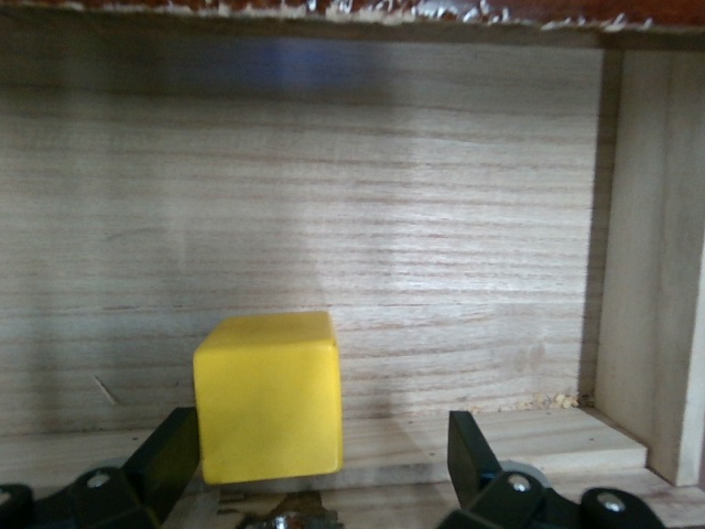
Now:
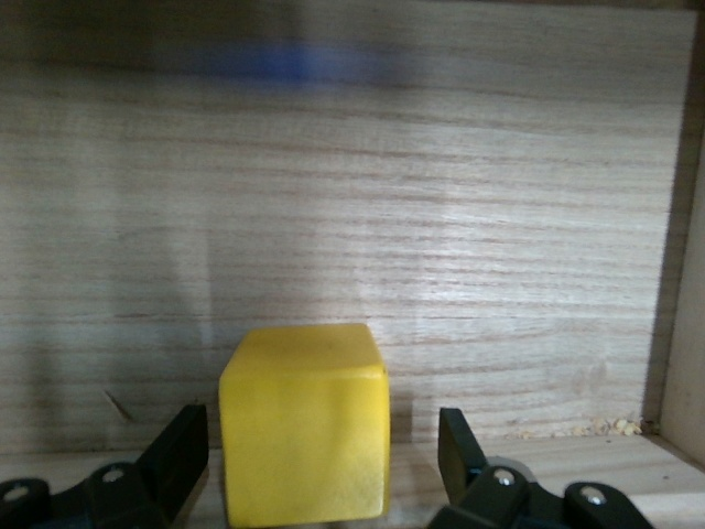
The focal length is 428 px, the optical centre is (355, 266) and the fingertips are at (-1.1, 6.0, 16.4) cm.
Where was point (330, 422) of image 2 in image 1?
[289, 389]
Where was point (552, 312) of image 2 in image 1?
[493, 298]
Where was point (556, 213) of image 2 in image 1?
[493, 211]
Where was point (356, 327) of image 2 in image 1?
[318, 314]
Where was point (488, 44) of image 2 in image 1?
[427, 67]
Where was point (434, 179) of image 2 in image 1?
[384, 183]
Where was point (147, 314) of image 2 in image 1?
[132, 306]
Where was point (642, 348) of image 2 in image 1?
[575, 330]
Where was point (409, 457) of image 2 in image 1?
[369, 430]
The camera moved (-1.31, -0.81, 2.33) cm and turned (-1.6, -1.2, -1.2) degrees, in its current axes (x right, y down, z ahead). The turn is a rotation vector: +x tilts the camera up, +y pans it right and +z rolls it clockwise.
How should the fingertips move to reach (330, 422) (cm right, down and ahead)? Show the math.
Same point in image 1: (289, 389)
Lens distortion: small
With the camera's turn undone = (289, 389) rotated by (1.6, 1.2, 1.2) degrees = (296, 375)
Parallax in y = 375 - 422 = -47 px
Pixels from centre = 375 - 266 = 109 px
Depth = (focal length * move down - pixels from centre * move ahead) / parallax = (428 * (-0.81) - 109 * 2.33) / (-47) = (-346.68 - 253.97) / (-47) = -600.65 / (-47) = 12.8 cm
Right of the camera = (x - centre x) * depth / focal length = (330 - 355) * 12.8 / 428 = -0.7 cm
Down from the camera = (y - centre y) * depth / focal length = (422 - 266) * 12.8 / 428 = 4.7 cm
From the fingertips = (right, down, depth) - fingertips = (-0.7, 4.7, 12.8) - (-1.1, 6.0, 16.4) = (0.4, -1.3, -3.6) cm
If I closed now, would that point be between the fingertips? maybe
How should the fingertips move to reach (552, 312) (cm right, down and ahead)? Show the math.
Same point in image 1: (493, 298)
Lens distortion: small
With the camera's turn undone = (493, 298) rotated by (1.6, 1.2, 1.2) degrees = (502, 289)
Parallax in x = 502 - 552 = -50 px
Pixels from centre = 502 - 355 = 147 px
Depth = (focal length * move right - pixels from centre * move ahead) / parallax = (428 * (-1.31) - 147 * 2.33) / (-50) = (-560.68 - 342.51) / (-50) = -903.19 / (-50) = 18.1 cm
Right of the camera = (x - centre x) * depth / focal length = (552 - 355) * 18.1 / 428 = 8.3 cm
Down from the camera = (y - centre y) * depth / focal length = (312 - 266) * 18.1 / 428 = 1.9 cm
From the fingertips = (right, down, depth) - fingertips = (8.3, 1.9, 18.1) - (-1.1, 6.0, 16.4) = (9.4, -4.1, 1.7) cm
If I closed now, would that point be between the fingertips? no
